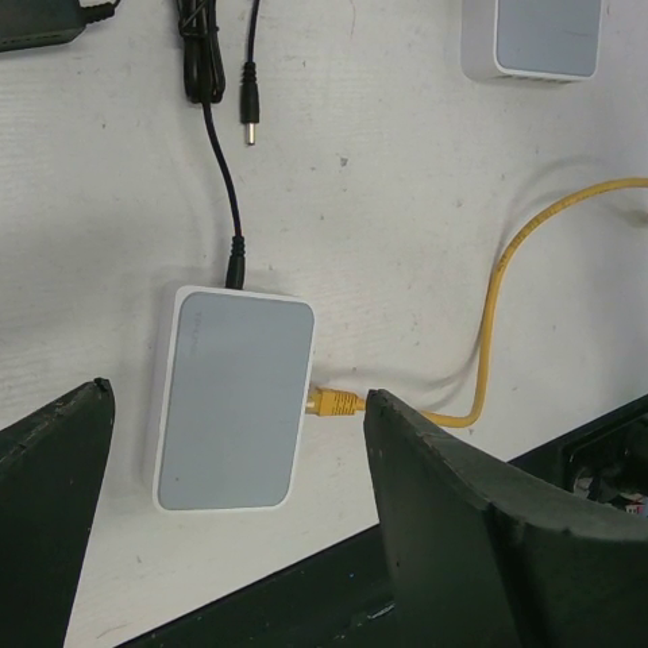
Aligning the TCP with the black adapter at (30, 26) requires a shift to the left.
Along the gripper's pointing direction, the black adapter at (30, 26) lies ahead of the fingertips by 12 cm.
